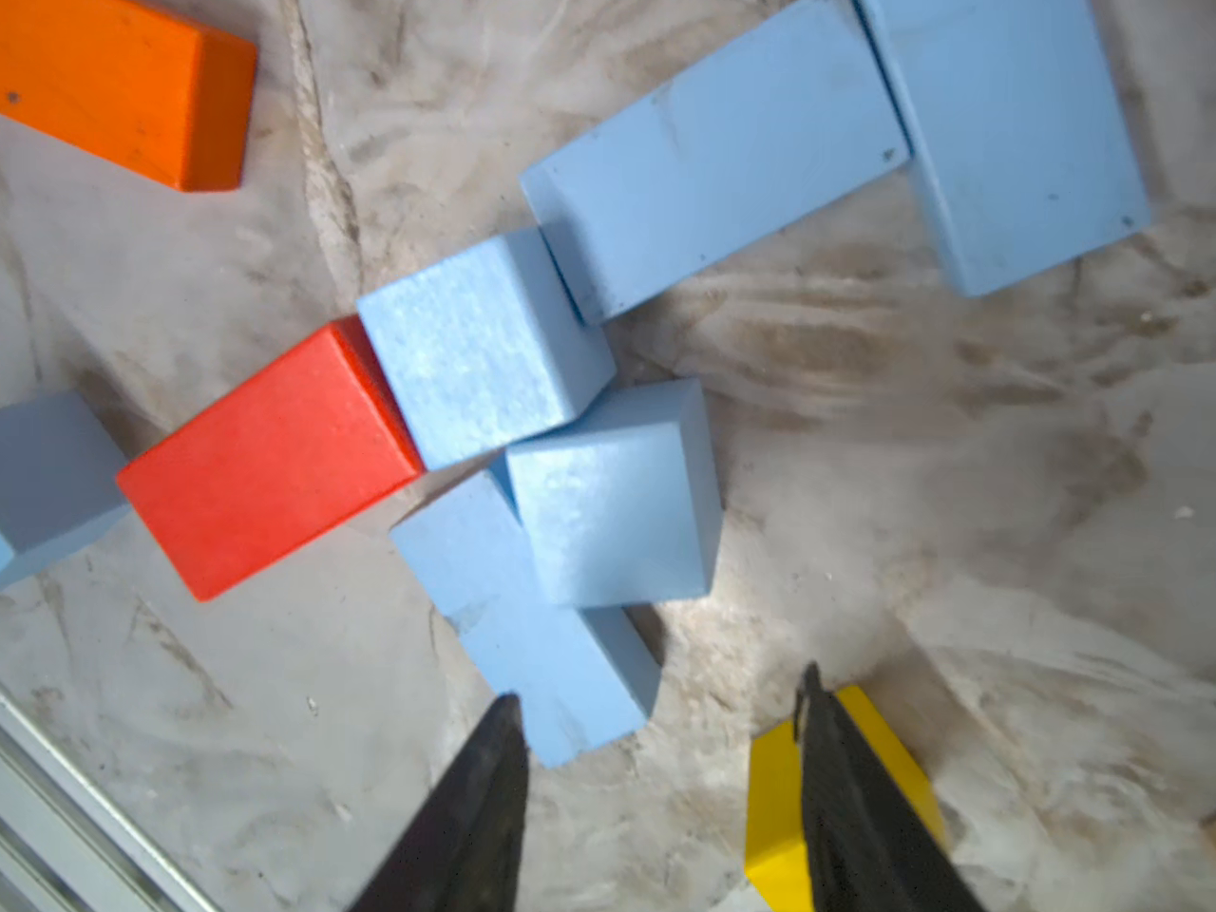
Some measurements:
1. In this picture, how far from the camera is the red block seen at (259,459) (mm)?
Roughly 115 mm.
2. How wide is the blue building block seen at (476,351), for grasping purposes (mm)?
Roughly 33 mm.
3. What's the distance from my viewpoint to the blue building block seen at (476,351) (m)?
Roughly 0.103 m.
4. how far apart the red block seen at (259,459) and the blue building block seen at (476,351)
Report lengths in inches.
Roughly 1.9 in.
